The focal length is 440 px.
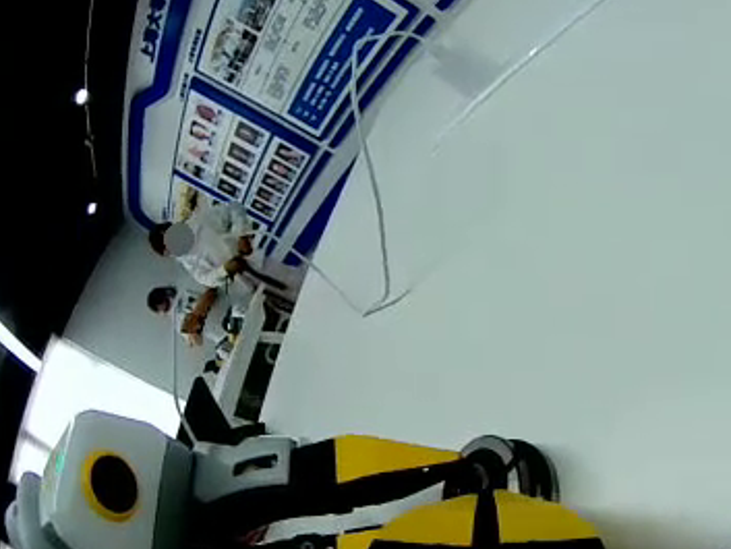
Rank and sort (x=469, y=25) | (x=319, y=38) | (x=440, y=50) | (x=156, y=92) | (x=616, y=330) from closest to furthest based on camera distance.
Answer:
(x=616, y=330) → (x=440, y=50) → (x=469, y=25) → (x=319, y=38) → (x=156, y=92)

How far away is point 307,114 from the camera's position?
2.65 metres

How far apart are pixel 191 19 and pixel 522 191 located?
2741 mm

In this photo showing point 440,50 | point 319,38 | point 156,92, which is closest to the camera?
point 440,50

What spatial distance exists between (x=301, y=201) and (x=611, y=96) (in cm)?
325.9

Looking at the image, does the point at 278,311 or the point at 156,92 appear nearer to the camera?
the point at 278,311

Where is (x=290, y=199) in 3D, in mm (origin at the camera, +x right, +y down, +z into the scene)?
(-595, -569, 3355)

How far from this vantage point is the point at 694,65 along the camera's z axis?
0.14 m

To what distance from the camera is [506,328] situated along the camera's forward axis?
0.19 m

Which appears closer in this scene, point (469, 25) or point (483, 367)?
point (483, 367)

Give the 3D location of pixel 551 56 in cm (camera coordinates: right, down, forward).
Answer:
(13.6, -17.5, 29.2)

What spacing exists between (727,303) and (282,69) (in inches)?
105.68

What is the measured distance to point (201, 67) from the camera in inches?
97.59

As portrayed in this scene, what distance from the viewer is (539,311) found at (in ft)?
0.56

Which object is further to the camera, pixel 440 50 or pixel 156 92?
pixel 156 92

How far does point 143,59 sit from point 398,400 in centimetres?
317.1

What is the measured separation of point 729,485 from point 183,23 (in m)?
2.96

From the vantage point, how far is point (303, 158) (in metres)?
2.97

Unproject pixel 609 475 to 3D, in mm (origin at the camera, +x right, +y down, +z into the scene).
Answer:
(69, 60, 104)

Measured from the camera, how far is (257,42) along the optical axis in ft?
7.44

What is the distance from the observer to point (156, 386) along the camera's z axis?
3961mm

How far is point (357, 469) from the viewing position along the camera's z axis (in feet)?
0.48

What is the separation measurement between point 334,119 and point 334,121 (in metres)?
0.01
